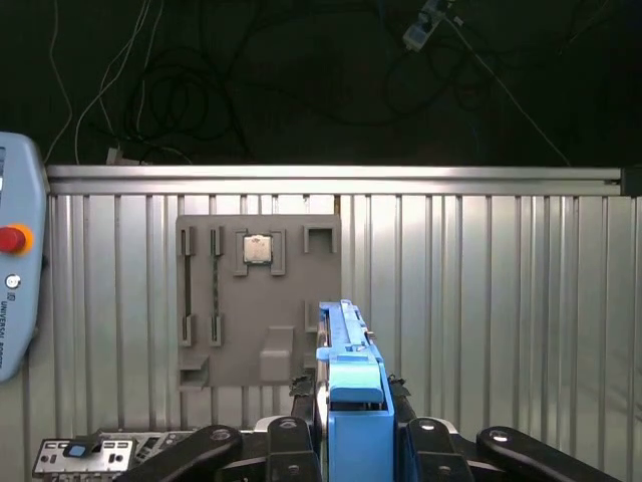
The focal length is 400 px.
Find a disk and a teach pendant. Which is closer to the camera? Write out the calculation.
Disk: pixel (345, 347), depth ≈ 15.8 cm
Teach pendant: pixel (15, 271), depth ≈ 45.8 cm
Compare the depths: 15.8 < 45.8
Closer to the camera: disk
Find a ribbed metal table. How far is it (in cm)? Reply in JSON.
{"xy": [480, 302], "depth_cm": 51.9}
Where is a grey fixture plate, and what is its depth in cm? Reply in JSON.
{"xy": [259, 296], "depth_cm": 49.6}
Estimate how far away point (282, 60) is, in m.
1.307
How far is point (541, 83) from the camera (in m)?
1.352
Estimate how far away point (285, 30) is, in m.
1.301
